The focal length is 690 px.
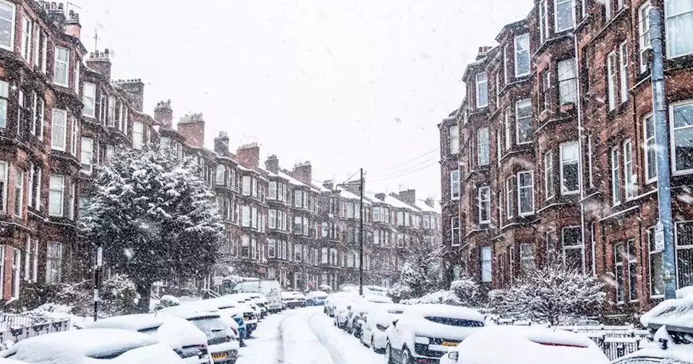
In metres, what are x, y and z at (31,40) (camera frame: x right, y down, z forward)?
(-13.94, -6.24, 29.79)

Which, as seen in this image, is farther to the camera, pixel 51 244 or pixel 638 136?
pixel 51 244

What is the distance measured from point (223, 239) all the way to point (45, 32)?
13291mm

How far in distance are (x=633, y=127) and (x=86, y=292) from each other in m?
23.0

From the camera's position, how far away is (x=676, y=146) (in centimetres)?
1968

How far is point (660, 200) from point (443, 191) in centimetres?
4163

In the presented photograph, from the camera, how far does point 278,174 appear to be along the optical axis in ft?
247

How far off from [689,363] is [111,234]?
29.2 meters

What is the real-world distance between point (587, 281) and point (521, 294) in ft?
7.88

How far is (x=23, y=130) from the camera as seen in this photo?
28.8m

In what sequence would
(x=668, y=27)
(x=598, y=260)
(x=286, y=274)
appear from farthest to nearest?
(x=286, y=274), (x=598, y=260), (x=668, y=27)

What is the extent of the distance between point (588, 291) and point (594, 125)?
6981mm

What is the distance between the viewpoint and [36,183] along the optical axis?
3065 centimetres

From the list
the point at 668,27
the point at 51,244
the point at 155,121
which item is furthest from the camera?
the point at 155,121

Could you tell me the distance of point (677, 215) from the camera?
1954cm

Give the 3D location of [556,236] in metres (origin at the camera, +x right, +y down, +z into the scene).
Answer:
(8.51, 2.22, 28.32)

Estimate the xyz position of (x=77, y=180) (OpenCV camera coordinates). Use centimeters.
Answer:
(-1402, -8, 3506)

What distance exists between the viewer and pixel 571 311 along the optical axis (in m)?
22.0

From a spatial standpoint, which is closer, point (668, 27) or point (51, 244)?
point (668, 27)

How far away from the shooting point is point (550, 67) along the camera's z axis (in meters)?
29.3

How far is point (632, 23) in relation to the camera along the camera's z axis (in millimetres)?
22058

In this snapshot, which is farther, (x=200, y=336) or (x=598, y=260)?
(x=598, y=260)

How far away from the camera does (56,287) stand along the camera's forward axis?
99.9 ft
